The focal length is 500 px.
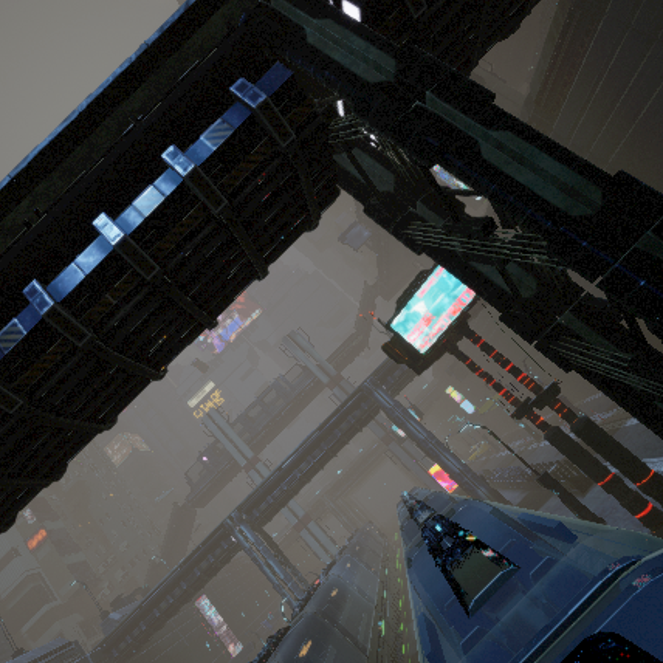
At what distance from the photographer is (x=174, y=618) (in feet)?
140

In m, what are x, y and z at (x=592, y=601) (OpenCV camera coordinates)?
(1.70, 1.80, 3.48)

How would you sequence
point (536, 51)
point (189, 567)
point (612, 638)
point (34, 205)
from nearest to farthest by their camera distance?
1. point (612, 638)
2. point (34, 205)
3. point (189, 567)
4. point (536, 51)

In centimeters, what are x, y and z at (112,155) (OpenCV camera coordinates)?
(-307, -244, 663)

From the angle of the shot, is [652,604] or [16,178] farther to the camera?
[16,178]

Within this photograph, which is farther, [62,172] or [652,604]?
[62,172]

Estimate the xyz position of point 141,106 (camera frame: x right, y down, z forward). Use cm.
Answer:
(-279, -326, 700)

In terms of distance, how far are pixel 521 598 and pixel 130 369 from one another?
26.8 feet

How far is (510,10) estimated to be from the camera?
362 inches

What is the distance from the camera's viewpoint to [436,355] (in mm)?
17258

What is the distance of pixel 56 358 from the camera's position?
6.49 meters

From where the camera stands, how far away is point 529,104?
83.5ft

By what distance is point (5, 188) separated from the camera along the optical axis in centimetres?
616

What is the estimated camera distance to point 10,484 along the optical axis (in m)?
7.16

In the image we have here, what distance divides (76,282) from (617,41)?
67.7ft

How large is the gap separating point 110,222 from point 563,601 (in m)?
7.14

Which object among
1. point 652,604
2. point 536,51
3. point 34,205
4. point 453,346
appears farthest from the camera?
point 536,51

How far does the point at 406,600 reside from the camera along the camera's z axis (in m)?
40.4

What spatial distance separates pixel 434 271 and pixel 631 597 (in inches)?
466

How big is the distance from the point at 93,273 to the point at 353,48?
15.3 feet

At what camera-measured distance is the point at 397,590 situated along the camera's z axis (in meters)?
38.0

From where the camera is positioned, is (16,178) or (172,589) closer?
(16,178)

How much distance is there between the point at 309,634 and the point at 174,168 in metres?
18.4
